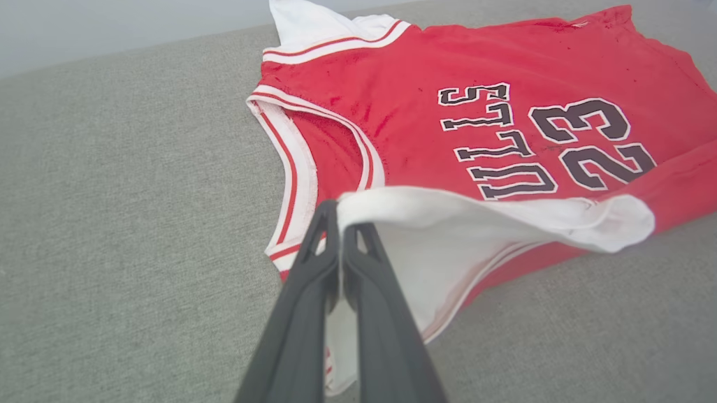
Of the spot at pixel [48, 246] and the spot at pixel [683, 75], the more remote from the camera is the spot at pixel [683, 75].
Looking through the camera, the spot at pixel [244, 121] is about 11.3 in away.
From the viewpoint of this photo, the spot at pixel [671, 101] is 12.6 in away.
